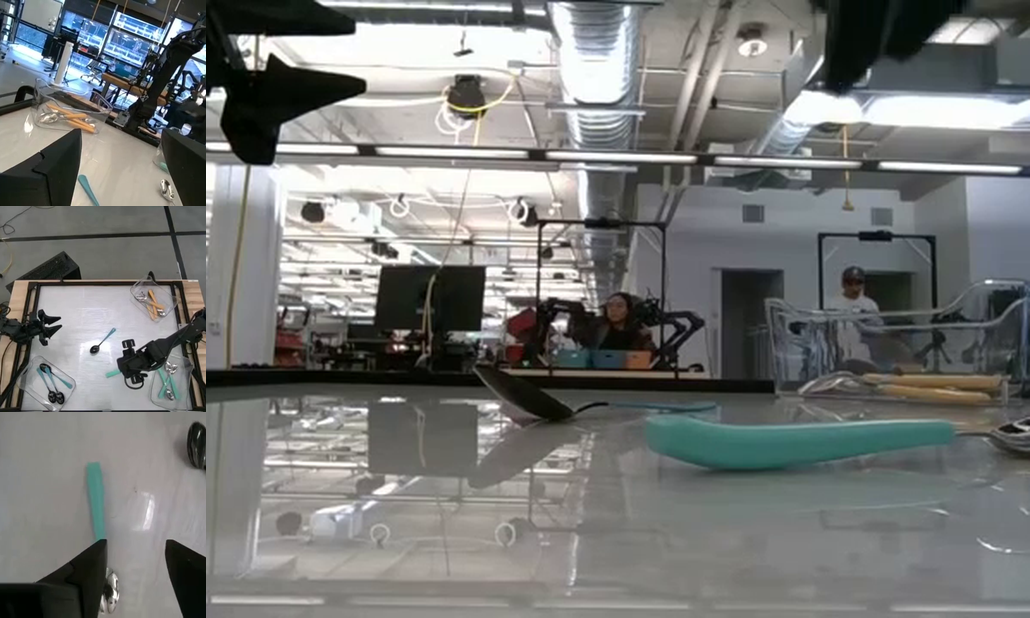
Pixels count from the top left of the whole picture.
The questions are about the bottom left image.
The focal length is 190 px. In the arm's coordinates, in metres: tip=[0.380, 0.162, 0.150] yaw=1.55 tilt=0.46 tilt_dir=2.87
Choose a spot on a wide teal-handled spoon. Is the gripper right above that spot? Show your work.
Wide teal-handled spoon: pixel (97, 500)
Where the gripper would land: (113, 539)
Error right in the image: about -0.022 m
Error up in the image: about 0.052 m
Image right, in the arm's axes = (cos(yaw), sin(yaw)) = (cos(1.55), sin(1.55)) = (0.021, 1.000)
Image up, in the arm's axes = (-sin(yaw), cos(yaw)) = (-1.000, 0.021)
Move = error right * image right + error up * image up = -0.022 * (0.021, 1.000) + 0.052 * (-1.000, 0.021) = (-0.052, -0.021) m
Target = tip + move = (0.380, 0.162) + (-0.052, -0.021) = (0.328, 0.141) m
Distance to move = sqrt((-0.052)^2 + (-0.021)^2) = 0.056 m
Lined up (within 0.02 m)? 0.056 >= 0.02, so no
